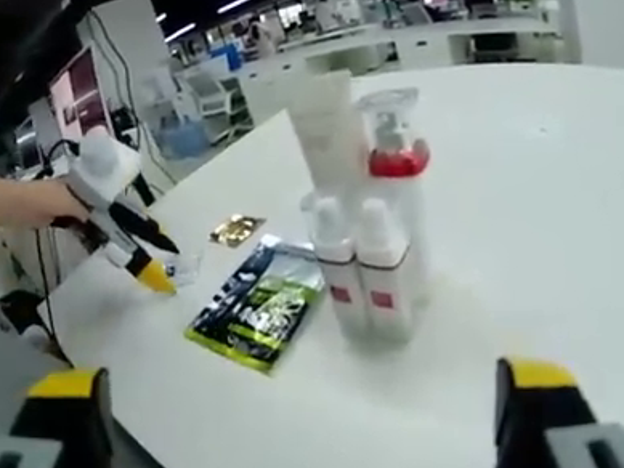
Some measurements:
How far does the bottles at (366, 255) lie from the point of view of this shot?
It's roughly 19.8 centimetres from the lens.

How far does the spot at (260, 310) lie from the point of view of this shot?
It's roughly 30.8 centimetres from the lens.

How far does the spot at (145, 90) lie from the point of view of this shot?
It's roughly 366.0 centimetres from the lens.

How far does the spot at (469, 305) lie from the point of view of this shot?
It's roughly 24.6 centimetres from the lens.

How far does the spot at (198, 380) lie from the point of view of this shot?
It's roughly 26.0 centimetres from the lens.

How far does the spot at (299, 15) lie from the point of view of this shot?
It's roughly 447.2 centimetres from the lens.

